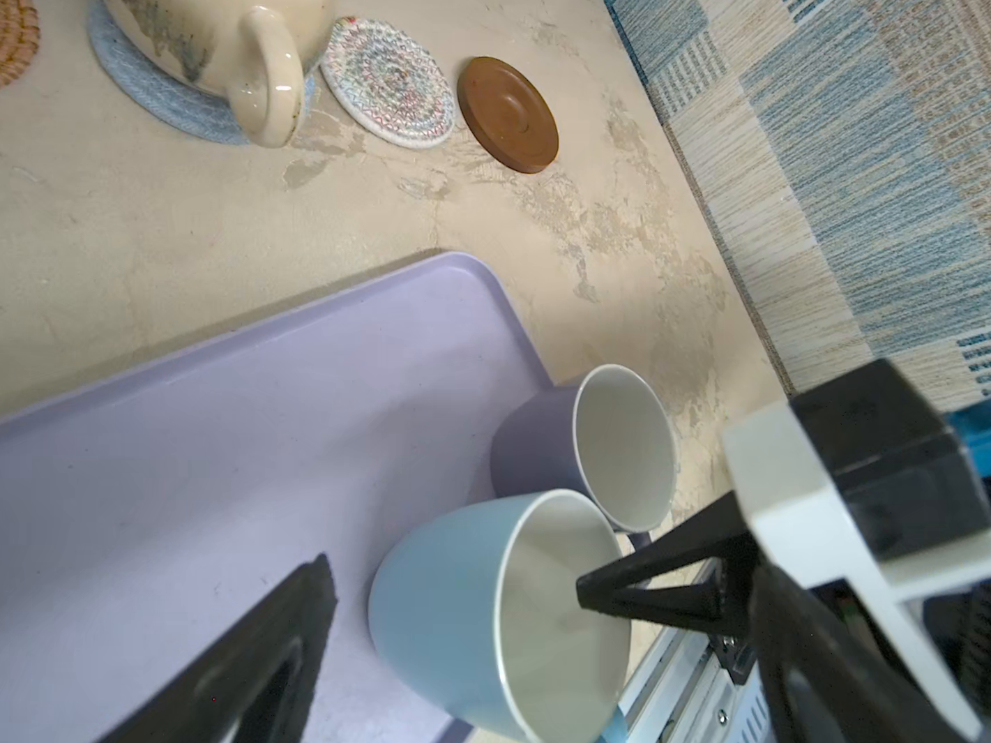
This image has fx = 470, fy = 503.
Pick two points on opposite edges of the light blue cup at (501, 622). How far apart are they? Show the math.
Real size ≈ 11.7 cm
Opposite edges: (369, 622), (628, 622)
Apparent size = 628 − 369 = 259 px
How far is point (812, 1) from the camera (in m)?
0.57
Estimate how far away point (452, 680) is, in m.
0.17
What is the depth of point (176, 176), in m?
0.24
